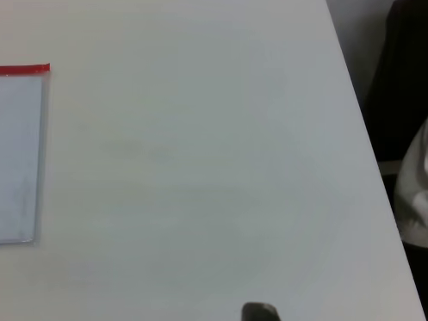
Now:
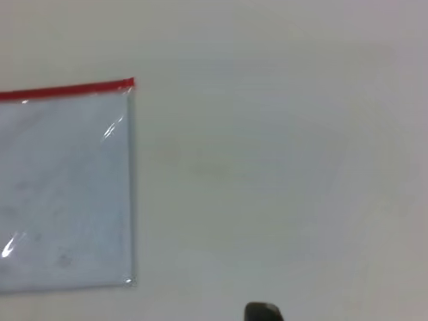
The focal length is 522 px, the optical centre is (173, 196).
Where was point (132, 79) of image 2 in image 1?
[48, 65]
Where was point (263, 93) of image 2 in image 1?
[169, 88]
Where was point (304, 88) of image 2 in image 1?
[205, 87]
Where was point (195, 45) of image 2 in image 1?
[109, 46]
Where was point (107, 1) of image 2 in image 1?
[29, 4]
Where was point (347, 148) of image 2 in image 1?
[242, 136]
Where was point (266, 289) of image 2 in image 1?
[166, 249]
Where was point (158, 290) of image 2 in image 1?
[59, 248]
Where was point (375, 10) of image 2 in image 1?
[266, 35]
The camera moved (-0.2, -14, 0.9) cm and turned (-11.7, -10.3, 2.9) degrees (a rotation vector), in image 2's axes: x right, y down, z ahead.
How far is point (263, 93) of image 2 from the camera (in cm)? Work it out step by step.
Match in image 1: (169, 88)
Lens distortion: small
Without the rotation = (169, 88) rotated by (11.7, 10.3, -2.9) degrees = (258, -35)
Disparity in y = -35 − 93 = -128 px
Pixels from centre = -35 − 196 = -231 px
Depth = (focal length × move down − pixels from centre × move ahead) ÷ disparity = (522 × (-14) − (-231) × 0.9) ÷ (-128) = (-7308 − (-207.9)) ÷ (-128) = -7100.1 ÷ (-128) = 55.5 cm
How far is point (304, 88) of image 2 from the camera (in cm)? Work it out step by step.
Match in image 1: (205, 87)
Lens distortion: small
Without the rotation = (205, 87) rotated by (11.7, 10.3, -2.9) degrees = (298, -40)
Disparity in y = -40 − 88 = -128 px
Pixels from centre = -40 − 196 = -236 px
Depth = (focal length × move down − pixels from centre × move ahead) ÷ disparity = (522 × (-14) − (-236) × 0.9) ÷ (-128) = (-7308 − (-212.4)) ÷ (-128) = -7095.6 ÷ (-128) = 55.4 cm
